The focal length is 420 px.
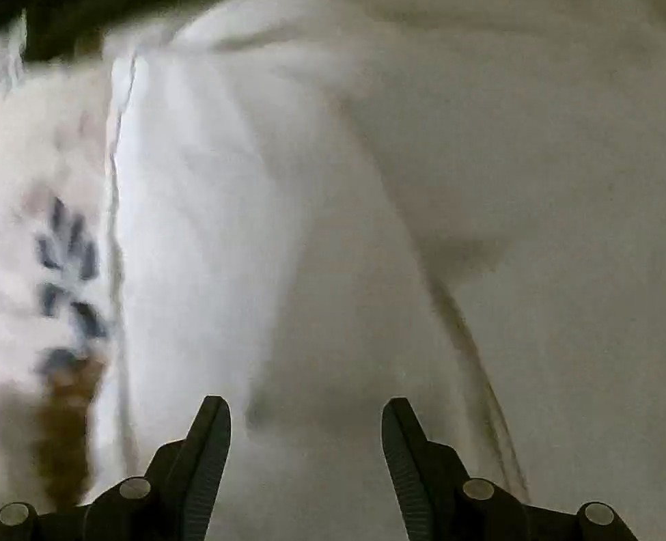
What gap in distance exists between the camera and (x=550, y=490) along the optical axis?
0.283 feet

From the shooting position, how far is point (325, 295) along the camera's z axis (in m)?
0.11

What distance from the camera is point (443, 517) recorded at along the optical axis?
0.07 meters

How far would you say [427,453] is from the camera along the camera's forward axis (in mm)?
81

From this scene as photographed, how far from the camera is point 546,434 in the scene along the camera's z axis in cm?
8.7

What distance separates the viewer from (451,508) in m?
0.07

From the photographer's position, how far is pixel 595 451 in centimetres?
8.3

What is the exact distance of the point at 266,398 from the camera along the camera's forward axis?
0.11 meters
